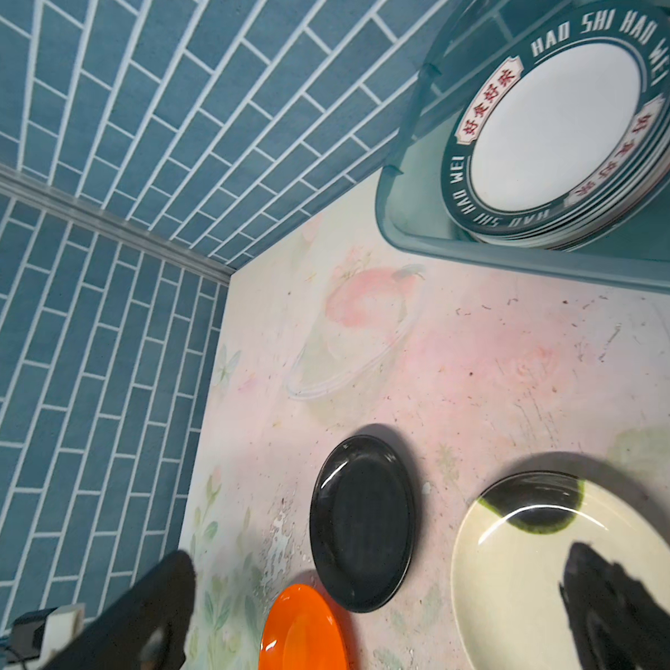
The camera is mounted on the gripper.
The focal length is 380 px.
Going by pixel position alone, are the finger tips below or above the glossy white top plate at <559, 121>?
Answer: In the picture, the finger tips are below the glossy white top plate at <559, 121>.
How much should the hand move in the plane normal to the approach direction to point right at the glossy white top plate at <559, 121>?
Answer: Go 15.7 cm right and 10.4 cm up.
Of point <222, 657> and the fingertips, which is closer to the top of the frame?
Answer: The fingertips are nearer the top of the frame than point <222, 657>.
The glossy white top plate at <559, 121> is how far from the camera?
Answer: Estimated at 30.6 cm.
